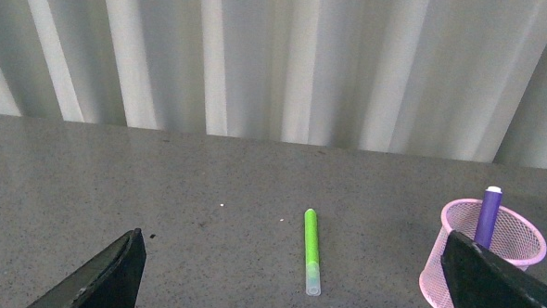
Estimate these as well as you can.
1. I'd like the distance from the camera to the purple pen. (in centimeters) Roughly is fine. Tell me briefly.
Approximately 36 centimeters.
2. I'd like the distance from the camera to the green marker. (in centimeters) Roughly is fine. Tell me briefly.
Approximately 46 centimeters.
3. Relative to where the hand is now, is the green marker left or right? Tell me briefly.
Right, I think.
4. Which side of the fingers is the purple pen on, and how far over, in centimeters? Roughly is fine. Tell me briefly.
Just about 23 centimeters right.
